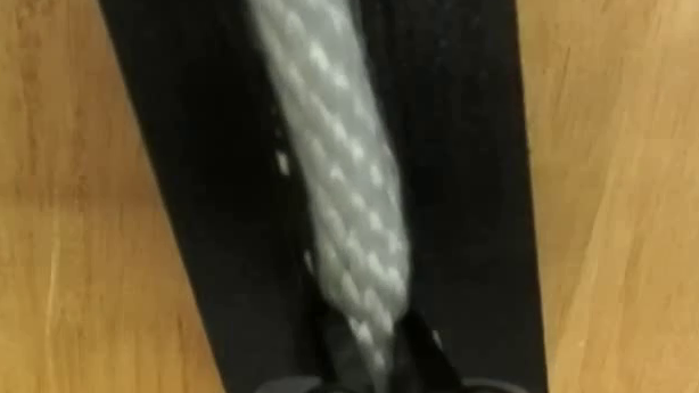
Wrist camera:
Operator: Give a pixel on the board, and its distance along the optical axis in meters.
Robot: 466,207, 0.17 metres
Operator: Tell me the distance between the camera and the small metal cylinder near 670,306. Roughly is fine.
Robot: small metal cylinder not found
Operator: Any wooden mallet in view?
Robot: no
